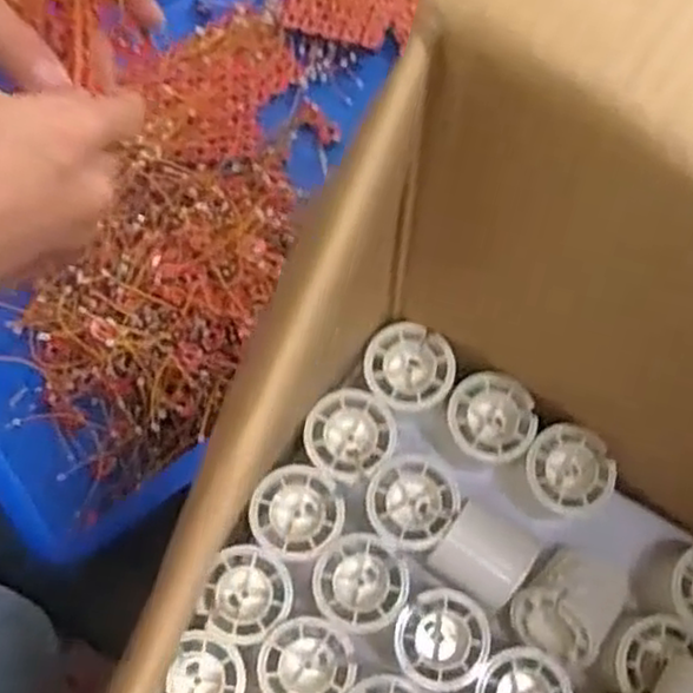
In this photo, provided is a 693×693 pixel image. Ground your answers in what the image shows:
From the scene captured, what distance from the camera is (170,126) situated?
73.5 centimetres

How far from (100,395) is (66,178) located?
0.371 meters

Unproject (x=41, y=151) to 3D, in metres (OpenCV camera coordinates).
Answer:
(-0.111, -0.071, 0.321)

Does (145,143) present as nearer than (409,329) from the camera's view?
No

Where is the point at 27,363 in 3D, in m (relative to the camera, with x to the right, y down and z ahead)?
(-0.250, 0.015, 0.677)

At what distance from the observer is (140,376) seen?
644 millimetres

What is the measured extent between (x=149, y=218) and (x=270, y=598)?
348 mm

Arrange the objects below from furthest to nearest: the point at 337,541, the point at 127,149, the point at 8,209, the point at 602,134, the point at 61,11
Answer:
the point at 127,149 > the point at 337,541 > the point at 61,11 > the point at 8,209 > the point at 602,134

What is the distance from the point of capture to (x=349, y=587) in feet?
1.614

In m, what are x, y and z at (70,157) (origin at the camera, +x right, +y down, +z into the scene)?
(-0.103, -0.070, 0.326)

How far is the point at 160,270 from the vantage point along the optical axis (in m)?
0.653

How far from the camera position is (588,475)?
1.640ft

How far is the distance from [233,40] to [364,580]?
502mm

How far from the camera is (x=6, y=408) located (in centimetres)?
66.8

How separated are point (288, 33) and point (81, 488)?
42.8cm

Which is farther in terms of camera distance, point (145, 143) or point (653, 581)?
point (145, 143)

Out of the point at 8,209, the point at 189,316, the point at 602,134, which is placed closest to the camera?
the point at 602,134

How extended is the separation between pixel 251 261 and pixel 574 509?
321mm

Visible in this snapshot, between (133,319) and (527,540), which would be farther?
(133,319)

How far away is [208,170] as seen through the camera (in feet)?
2.351

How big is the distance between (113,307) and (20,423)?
0.116 metres

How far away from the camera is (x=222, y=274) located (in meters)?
0.650

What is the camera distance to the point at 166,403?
2.118 feet
